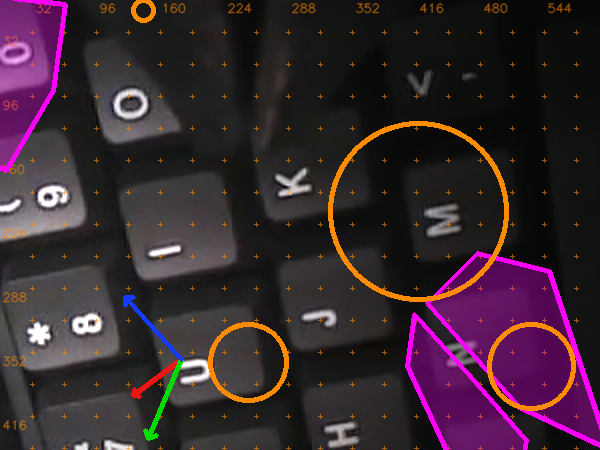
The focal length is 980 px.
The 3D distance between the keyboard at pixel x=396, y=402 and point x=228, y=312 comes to 2.8 cm.
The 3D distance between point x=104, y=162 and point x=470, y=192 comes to 5.0 cm.
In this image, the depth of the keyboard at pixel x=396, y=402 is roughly 14.0 cm.
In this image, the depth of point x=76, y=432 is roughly 13.9 cm.
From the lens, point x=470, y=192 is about 13.5 cm away.
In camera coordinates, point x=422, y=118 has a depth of 13.2 cm.
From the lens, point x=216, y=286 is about 13.7 cm away.
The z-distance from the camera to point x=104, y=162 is 13.3 cm.
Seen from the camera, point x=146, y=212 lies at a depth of 13.3 cm.
